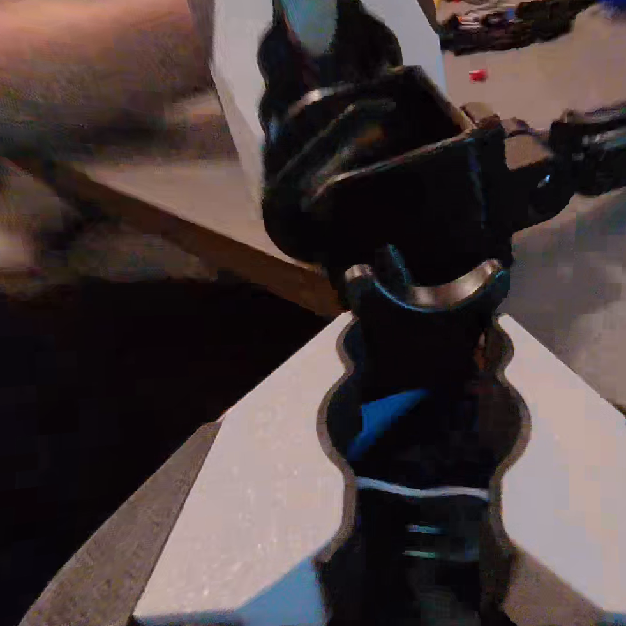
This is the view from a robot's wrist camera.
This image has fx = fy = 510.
Let me know the depth of the spot at (178, 26). No need to be exact.
Answer:
14 inches
Need depth of the spot at (566, 491) from the camera. No need to be exact.
Answer:
3 inches
which one is more distant the spot at (351, 422) or the spot at (595, 187)
Answer:
The spot at (595, 187)
Depth estimate for the spot at (259, 434), please. No need to be exact.
Answer:
4 inches
The spot at (510, 536) nearer to the lens than the spot at (168, 112)?
Answer:
Yes
